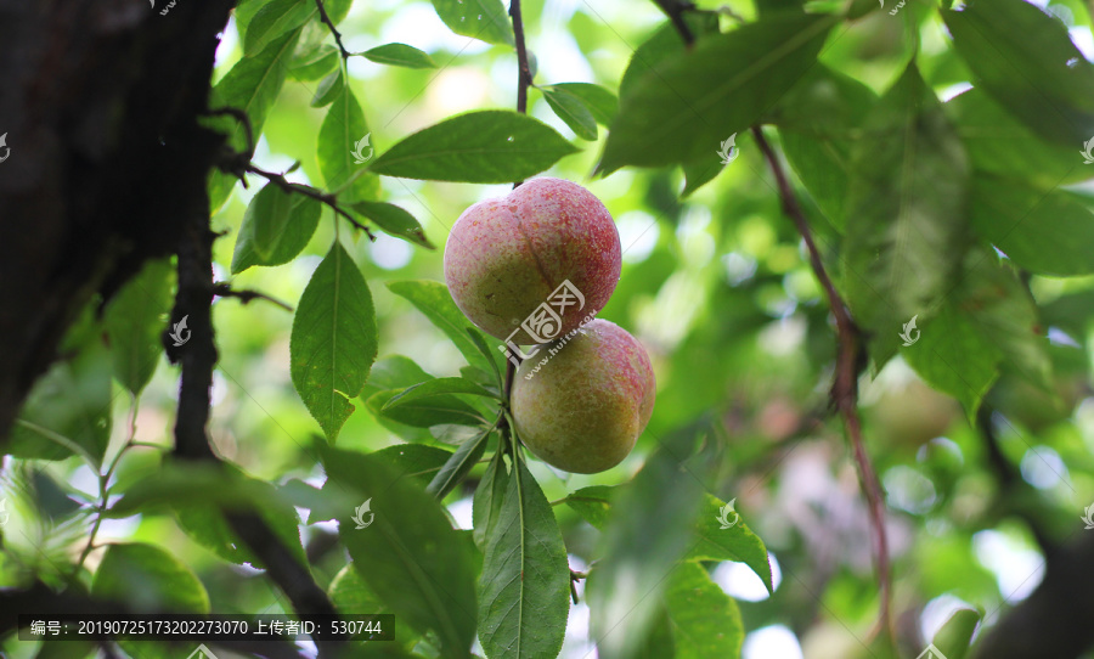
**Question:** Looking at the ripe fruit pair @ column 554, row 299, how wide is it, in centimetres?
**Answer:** 5 centimetres

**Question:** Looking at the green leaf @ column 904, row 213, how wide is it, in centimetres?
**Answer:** 3 centimetres

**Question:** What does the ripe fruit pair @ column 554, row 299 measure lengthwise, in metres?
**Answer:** 0.10 metres

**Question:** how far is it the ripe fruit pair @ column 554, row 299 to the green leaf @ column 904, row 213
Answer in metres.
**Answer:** 0.12 metres

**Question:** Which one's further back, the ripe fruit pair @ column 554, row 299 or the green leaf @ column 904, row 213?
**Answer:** The ripe fruit pair

